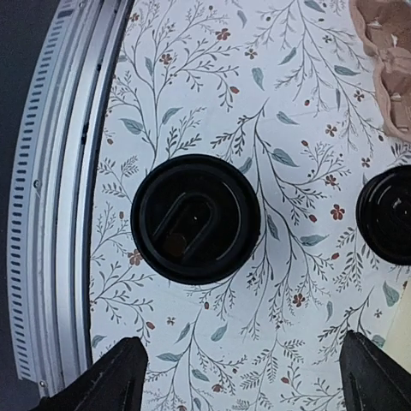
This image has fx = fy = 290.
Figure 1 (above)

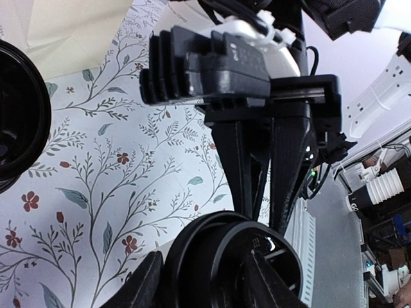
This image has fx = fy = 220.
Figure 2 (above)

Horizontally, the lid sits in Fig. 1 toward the right.
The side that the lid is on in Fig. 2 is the left.
